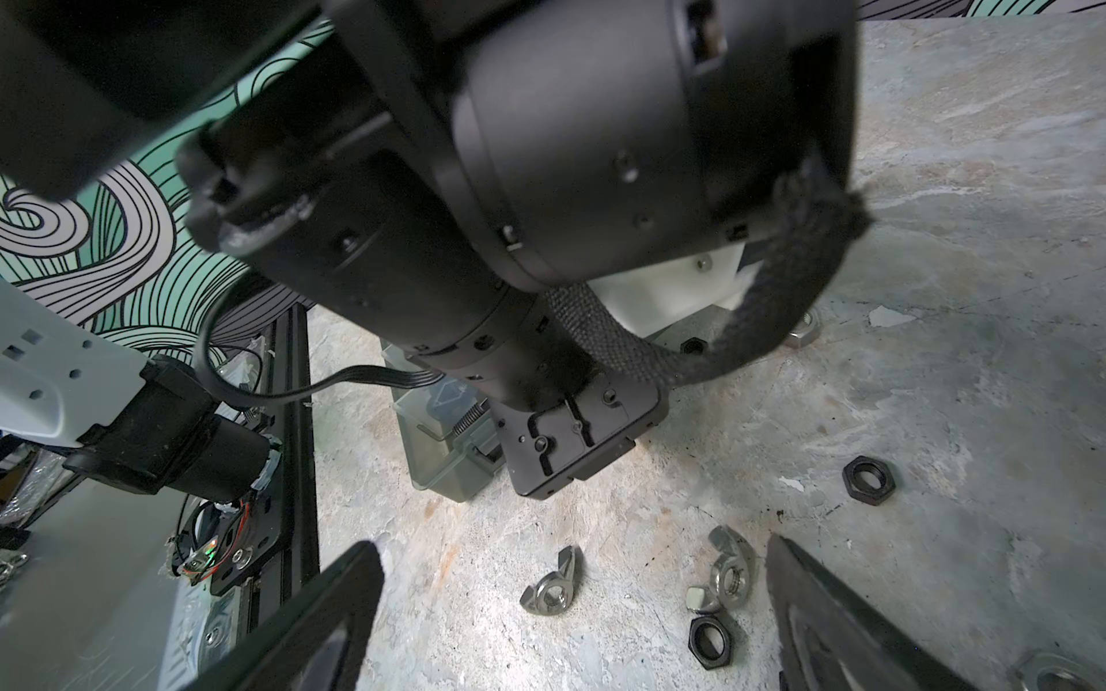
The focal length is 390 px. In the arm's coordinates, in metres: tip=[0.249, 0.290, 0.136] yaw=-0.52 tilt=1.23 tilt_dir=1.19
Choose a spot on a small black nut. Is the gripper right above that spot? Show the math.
Small black nut: at (873, 495)
Going straight down, the gripper lands at: (668, 635)
Gap right in the picture ≈ 0.104 m
Gap up in the picture ≈ 0.042 m
Picture right, in the arm's axes = (cos(yaw), sin(yaw)) = (cos(-0.52), sin(-0.52)) = (0.868, -0.497)
Picture up, in the arm's axes = (-sin(yaw), cos(yaw)) = (0.497, 0.868)
Move = gap right × picture right + gap up × picture up = 0.104 × (0.868, -0.497) + 0.042 × (0.497, 0.868) = (0.111, -0.015) m
New position = tip + move = (0.249, 0.290) + (0.111, -0.015) = (0.360, 0.275) m
Distance to move = √(0.111² + (-0.015)²) = 0.112 m
Lined up (within 0.02 m)? 0.112 ≥ 0.02, so no
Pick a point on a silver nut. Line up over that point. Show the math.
Silver nut: at (812, 332)
Going straight down, the gripper lands at: (668, 635)
Gap right in the picture ≈ 0.114 m
Gap up in the picture ≈ 0.133 m
Picture right, in the arm's axes = (cos(yaw), sin(yaw)) = (cos(-0.52), sin(-0.52)) = (0.868, -0.497)
Picture up, in the arm's axes = (-sin(yaw), cos(yaw)) = (0.497, 0.868)
Move = gap right × picture right + gap up × picture up = 0.114 × (0.868, -0.497) + 0.133 × (0.497, 0.868) = (0.165, 0.059) m
New position = tip + move = (0.249, 0.290) + (0.165, 0.059) = (0.414, 0.349) m
Distance to move = √(0.165² + 0.059²) = 0.175 m
Lined up already (within 0.02 m)? 0.175 ≥ 0.02, so no
